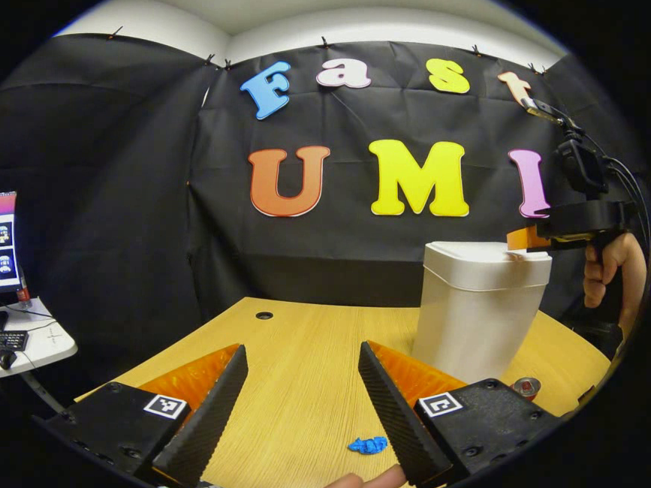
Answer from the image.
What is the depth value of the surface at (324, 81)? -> 83.0 centimeters
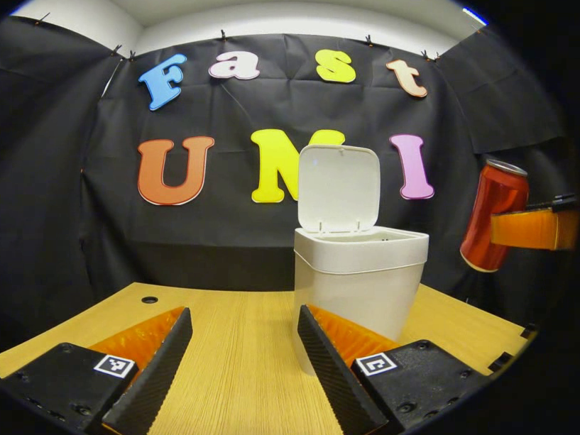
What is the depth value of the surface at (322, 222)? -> 44.8 centimeters
